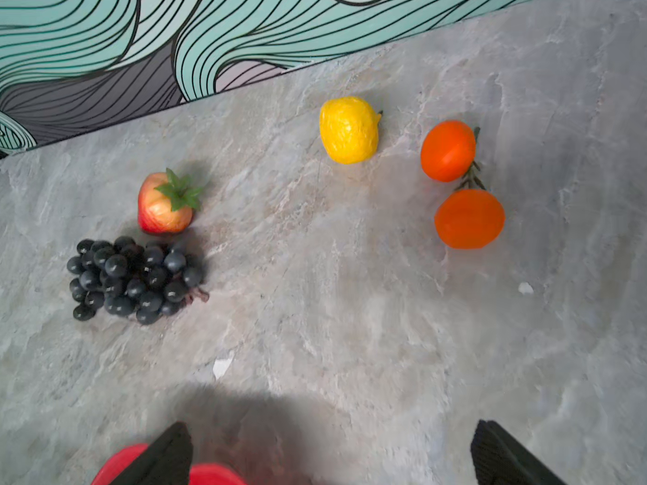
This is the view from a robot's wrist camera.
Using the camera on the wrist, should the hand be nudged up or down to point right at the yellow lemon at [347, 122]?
up
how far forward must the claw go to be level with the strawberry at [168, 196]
approximately 237 mm
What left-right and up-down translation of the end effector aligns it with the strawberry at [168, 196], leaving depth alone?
154 mm left; 3 mm up
